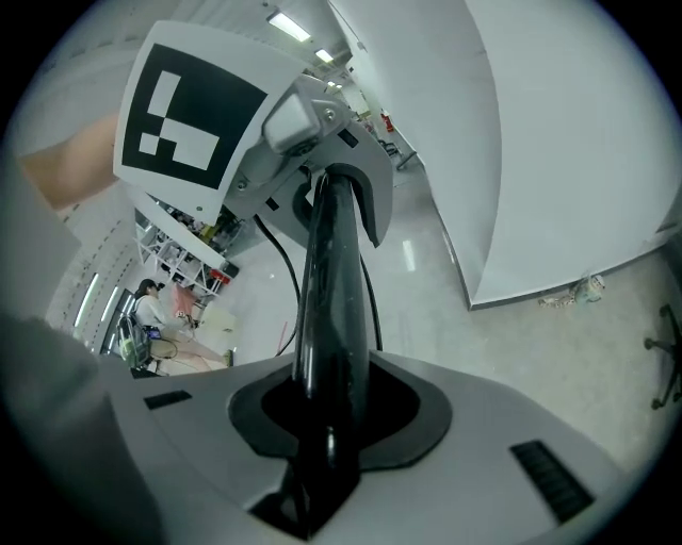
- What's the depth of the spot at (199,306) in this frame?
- Approx. 3140 millimeters.
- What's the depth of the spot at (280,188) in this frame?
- Approx. 110 millimeters.
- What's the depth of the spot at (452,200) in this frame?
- Approx. 697 millimeters.
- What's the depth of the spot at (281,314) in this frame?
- Approx. 1524 millimeters.
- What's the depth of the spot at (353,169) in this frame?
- Approx. 106 millimeters.
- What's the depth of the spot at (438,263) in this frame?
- Approx. 1003 millimeters.
